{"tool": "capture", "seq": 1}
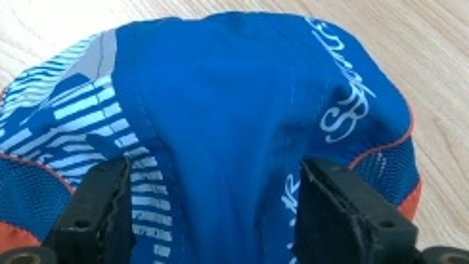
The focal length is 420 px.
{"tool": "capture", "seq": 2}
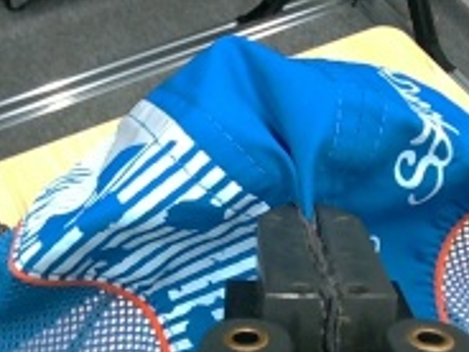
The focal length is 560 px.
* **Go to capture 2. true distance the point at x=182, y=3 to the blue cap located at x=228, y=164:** 153.3 cm
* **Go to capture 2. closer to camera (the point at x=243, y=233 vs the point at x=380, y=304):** The point at x=380, y=304
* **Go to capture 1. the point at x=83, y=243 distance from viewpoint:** 6.6 cm
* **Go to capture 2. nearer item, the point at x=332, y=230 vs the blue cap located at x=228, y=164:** The point at x=332, y=230
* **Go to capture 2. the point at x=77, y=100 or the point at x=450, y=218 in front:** The point at x=450, y=218
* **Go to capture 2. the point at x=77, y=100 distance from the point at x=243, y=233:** 127.8 cm
